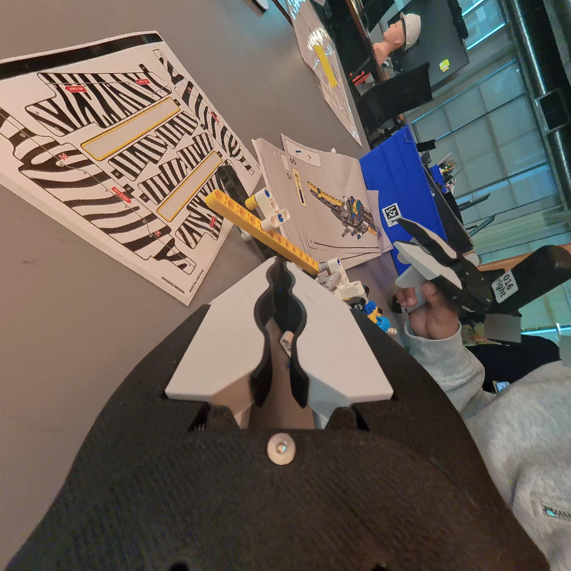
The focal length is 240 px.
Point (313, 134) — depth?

33.3 centimeters

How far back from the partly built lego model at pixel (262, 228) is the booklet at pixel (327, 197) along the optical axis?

14.2 centimeters

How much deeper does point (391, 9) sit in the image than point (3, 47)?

475.3 centimeters

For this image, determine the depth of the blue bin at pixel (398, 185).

46.9 centimeters

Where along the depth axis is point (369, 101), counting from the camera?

207.8 centimeters

